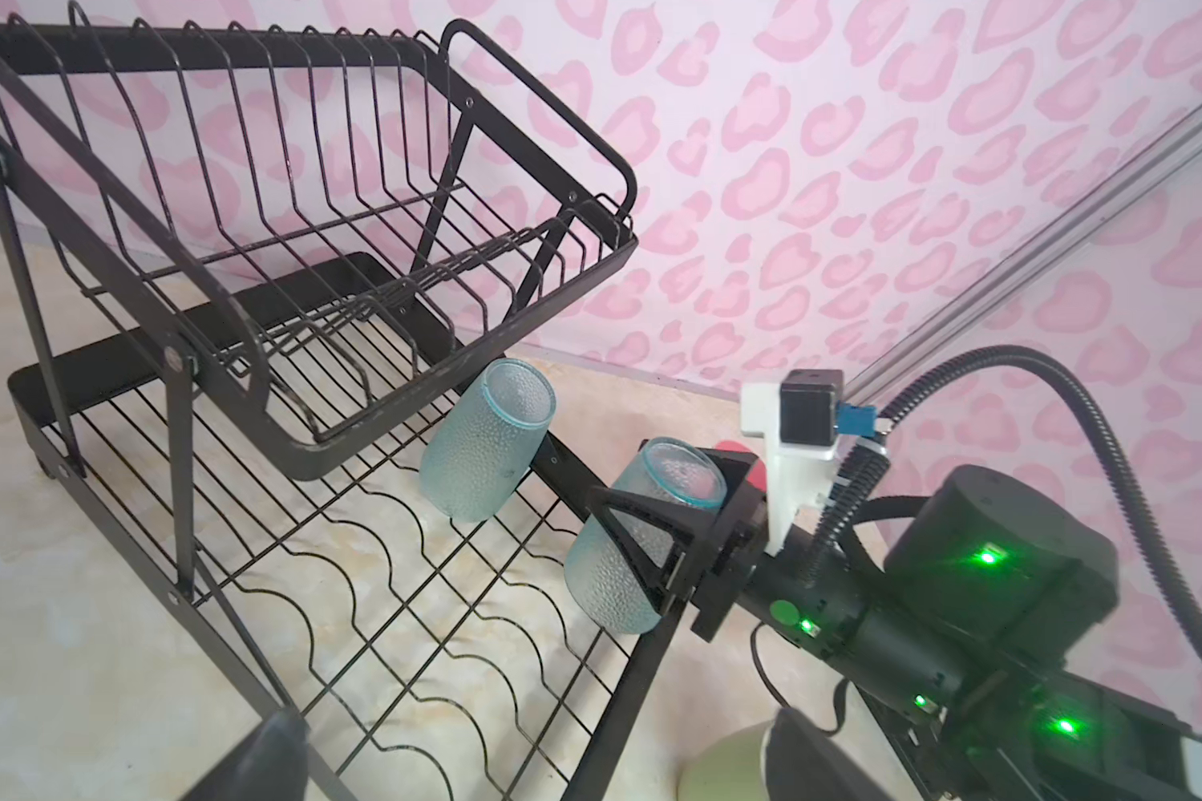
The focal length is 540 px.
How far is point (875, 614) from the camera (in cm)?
28.1
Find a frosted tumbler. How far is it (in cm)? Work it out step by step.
Location: (479, 454)
Opposite edges: (441, 510), (536, 369)
Apparent size = √((536 - 441)² + (510 - 369)²) = 170 px
Physical size ≈ 12.9 cm
Distance = focal length · physical size / apparent size = 540 · 12.9 / 170 = 41.0 cm
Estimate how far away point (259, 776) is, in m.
0.079
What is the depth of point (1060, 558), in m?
0.226
